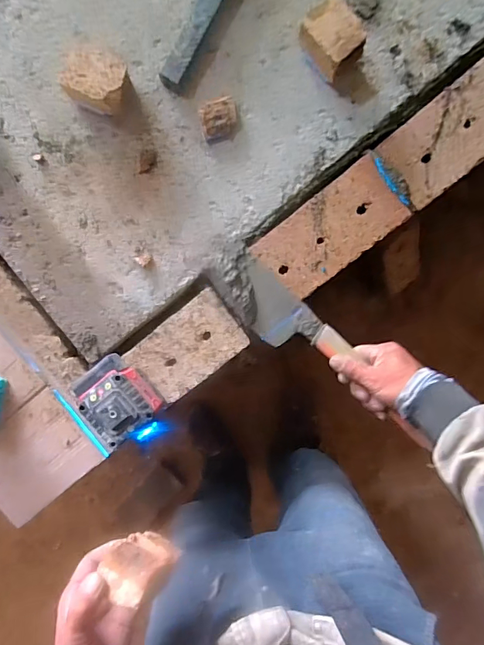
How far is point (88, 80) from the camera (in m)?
0.552
